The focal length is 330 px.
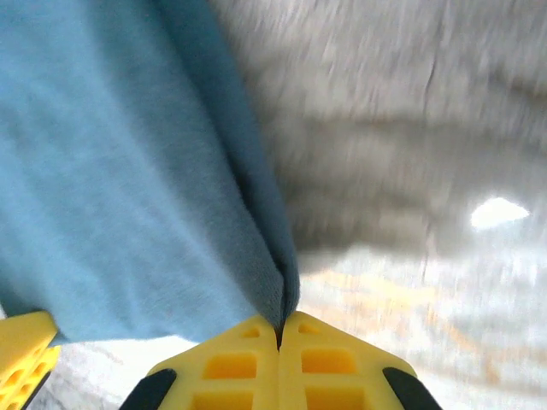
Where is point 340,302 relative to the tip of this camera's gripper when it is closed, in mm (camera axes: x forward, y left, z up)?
(24, -22, 1)

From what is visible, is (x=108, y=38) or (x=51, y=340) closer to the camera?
(x=108, y=38)

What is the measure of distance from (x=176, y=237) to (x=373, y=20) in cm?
9.6

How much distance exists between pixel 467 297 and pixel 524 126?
0.049 meters

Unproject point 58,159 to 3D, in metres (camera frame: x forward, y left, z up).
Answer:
(0.135, 0.088, 0.019)

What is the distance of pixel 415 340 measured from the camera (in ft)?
0.360

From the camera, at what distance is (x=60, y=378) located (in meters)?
0.462

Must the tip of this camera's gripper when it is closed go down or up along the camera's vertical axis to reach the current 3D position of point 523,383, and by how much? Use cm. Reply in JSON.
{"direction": "down", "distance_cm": 1.8}

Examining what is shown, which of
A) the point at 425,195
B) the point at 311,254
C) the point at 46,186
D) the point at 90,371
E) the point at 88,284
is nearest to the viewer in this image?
the point at 425,195

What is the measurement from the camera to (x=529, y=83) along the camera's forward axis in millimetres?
62

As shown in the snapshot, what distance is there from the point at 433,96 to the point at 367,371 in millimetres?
57

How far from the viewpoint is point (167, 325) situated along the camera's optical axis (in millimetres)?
155

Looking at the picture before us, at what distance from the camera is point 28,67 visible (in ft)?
0.380

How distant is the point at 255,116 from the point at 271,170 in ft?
0.054

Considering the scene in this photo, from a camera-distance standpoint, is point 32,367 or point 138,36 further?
point 32,367

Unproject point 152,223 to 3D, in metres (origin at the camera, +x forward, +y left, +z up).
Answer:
(0.130, 0.047, -0.007)

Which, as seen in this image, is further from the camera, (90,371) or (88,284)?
(90,371)

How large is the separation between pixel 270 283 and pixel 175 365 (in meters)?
0.037

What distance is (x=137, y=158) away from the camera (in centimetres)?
11.1

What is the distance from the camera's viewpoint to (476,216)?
7.9 centimetres

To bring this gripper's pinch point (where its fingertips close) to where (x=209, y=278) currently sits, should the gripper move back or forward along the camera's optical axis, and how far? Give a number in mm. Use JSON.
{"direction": "forward", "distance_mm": 36}

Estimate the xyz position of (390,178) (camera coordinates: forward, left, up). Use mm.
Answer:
(85, -29, 7)

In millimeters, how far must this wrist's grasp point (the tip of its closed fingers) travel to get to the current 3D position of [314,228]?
33

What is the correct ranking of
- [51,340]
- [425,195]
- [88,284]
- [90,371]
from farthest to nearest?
1. [90,371]
2. [51,340]
3. [88,284]
4. [425,195]

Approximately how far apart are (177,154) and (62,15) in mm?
52

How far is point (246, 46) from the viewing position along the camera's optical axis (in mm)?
84

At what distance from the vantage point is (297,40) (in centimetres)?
7.7
